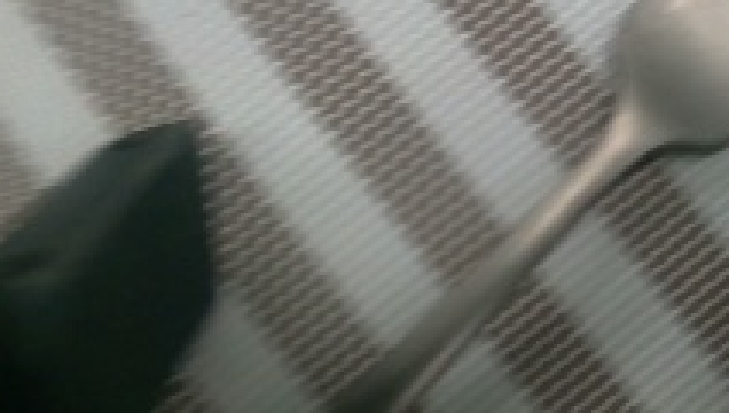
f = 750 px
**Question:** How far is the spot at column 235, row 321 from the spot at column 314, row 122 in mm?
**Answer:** 28

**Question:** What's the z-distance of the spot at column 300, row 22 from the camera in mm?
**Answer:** 103

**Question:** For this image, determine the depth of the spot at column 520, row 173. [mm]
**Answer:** 99

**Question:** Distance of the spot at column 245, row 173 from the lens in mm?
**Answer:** 102

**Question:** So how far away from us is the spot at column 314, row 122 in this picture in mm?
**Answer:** 102

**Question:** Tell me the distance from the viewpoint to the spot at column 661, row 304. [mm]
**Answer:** 95

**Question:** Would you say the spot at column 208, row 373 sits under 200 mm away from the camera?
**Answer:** Yes.

